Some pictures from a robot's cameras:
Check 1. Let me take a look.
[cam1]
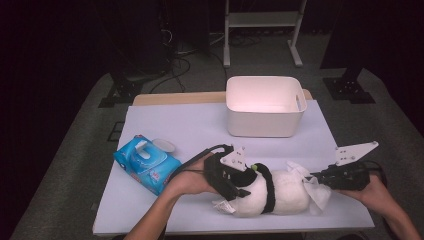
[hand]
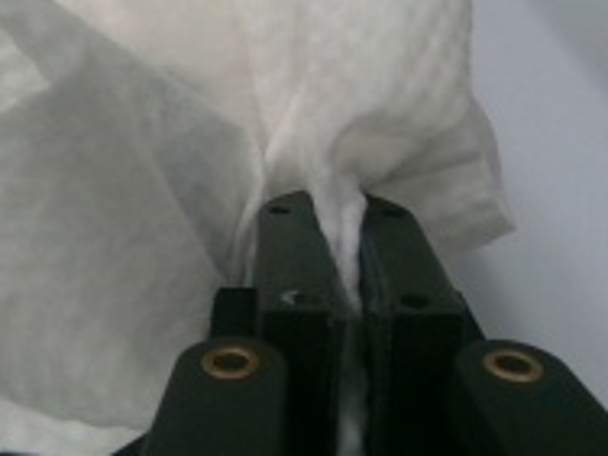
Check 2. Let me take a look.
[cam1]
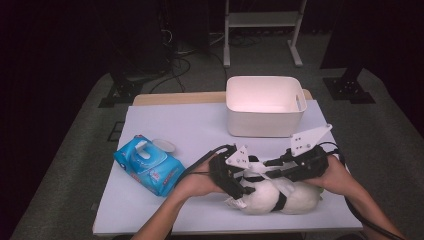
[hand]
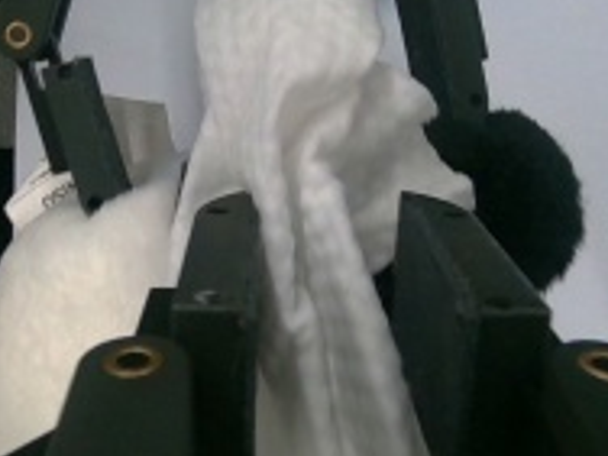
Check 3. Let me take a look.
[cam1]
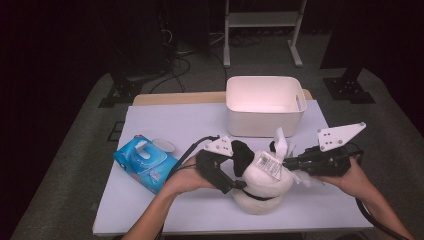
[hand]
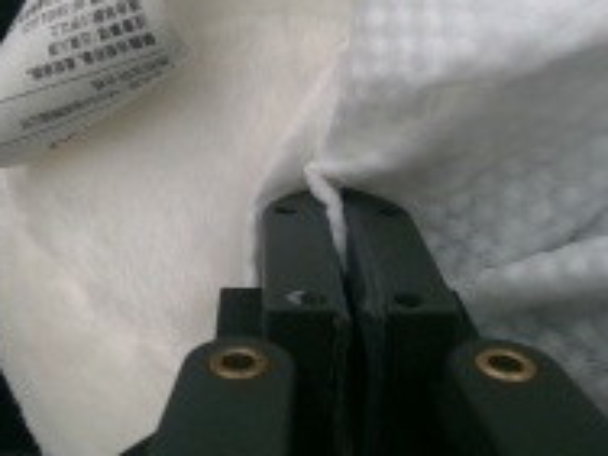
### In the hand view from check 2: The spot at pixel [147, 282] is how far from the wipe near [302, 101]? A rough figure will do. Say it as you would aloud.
Fifty-one millimetres

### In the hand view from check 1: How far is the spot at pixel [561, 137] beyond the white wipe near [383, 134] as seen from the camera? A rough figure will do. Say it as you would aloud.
One hundred thirty-three millimetres

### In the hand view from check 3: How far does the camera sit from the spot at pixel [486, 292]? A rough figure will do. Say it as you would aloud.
One hundred nine millimetres

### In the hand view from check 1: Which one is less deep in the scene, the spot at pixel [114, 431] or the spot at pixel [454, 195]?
The spot at pixel [114, 431]

